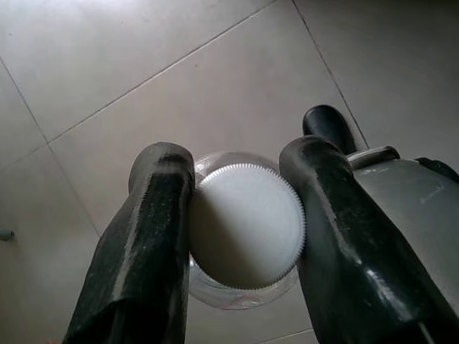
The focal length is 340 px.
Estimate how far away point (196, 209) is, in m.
0.079
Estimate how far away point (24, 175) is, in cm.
80.3
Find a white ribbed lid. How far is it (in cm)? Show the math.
Pixel: (246, 214)
Edge pixels: (246, 163), (246, 288)
Size in pixels = 288 − 163 = 125 px
Physical size ≈ 2.7 cm
Depth = focal length × physical size ÷ size in pixels = 340 × 2.7 ÷ 125 = 7.3 cm
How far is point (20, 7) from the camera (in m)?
0.713
